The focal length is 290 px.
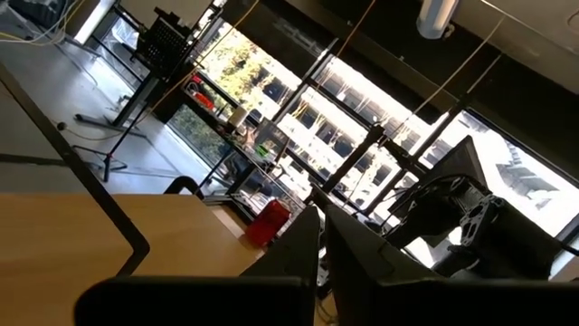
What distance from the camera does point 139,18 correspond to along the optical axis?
371.3 cm

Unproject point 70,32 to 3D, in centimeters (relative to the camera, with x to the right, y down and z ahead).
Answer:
(-281.6, -170.3, 367.5)

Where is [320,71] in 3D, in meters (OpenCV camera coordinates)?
(0.335, -1.114, 3.423)

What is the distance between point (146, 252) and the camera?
165mm

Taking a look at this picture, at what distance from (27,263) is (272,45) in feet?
11.921

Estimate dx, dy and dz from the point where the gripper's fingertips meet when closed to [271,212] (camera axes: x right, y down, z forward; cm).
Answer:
(-6.0, 9.3, 61.0)

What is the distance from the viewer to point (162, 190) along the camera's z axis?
260.0 cm

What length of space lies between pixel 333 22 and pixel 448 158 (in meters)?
2.787

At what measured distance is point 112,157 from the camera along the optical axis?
8.127 feet

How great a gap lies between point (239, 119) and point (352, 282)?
2570 mm

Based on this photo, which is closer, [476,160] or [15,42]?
[476,160]

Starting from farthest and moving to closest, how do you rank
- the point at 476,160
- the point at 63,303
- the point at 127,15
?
the point at 127,15
the point at 476,160
the point at 63,303

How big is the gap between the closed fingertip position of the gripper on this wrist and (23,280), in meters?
0.266

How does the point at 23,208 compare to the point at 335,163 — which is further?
the point at 335,163

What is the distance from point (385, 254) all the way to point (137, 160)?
3.045 meters

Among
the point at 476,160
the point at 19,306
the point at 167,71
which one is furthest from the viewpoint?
the point at 167,71

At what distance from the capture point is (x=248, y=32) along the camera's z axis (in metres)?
3.609

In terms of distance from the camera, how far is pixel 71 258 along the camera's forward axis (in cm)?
27.9

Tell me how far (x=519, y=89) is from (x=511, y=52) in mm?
358

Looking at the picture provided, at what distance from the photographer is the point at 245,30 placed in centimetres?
361.8

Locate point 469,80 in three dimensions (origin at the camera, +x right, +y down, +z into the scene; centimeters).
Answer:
(180.8, -87.6, 294.9)

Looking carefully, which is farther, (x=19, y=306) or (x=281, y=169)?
(x=281, y=169)

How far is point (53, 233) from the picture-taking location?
11.33 inches

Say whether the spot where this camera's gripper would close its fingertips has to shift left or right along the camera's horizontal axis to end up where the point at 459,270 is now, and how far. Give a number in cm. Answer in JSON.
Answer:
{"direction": "right", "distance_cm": 16.8}

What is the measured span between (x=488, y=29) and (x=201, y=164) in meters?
3.428

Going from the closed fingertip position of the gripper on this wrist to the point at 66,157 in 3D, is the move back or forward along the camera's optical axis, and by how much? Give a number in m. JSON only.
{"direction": "forward", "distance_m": 0.071}

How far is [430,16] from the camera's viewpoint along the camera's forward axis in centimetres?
220.5
